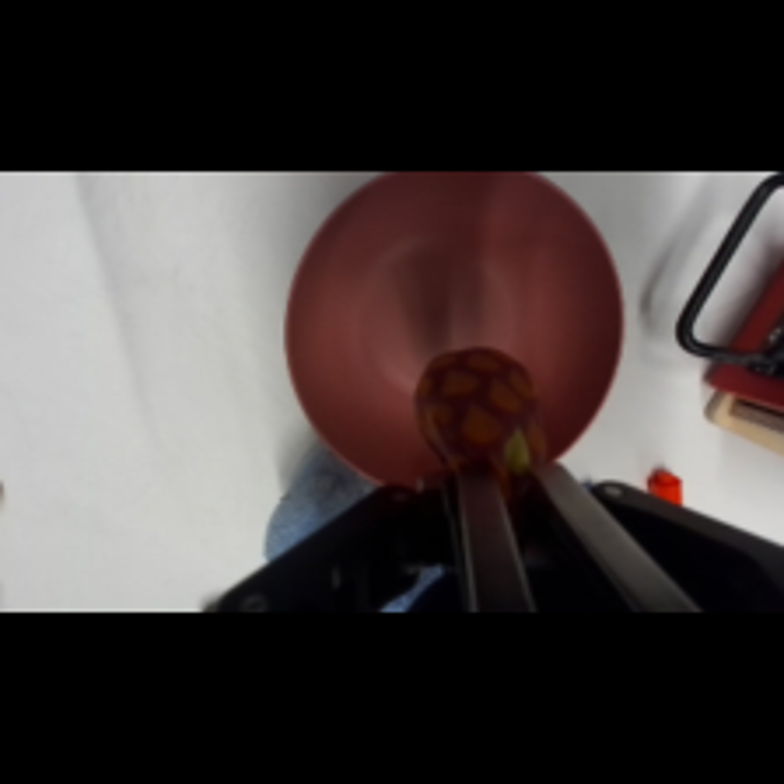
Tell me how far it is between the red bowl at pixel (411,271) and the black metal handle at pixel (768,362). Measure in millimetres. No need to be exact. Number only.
207
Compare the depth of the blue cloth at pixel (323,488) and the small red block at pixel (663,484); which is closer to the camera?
blue cloth
